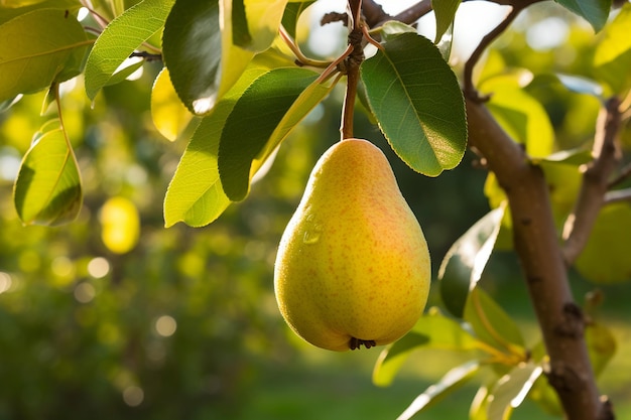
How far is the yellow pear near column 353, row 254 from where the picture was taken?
Approx. 50.0cm
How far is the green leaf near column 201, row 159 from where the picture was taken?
Approx. 55.8cm
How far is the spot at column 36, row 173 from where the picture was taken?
Approx. 64.1cm
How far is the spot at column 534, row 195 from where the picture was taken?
Approx. 69.9cm
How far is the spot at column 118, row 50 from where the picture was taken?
Approx. 53.5cm
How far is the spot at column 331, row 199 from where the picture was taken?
Approx. 53.1cm
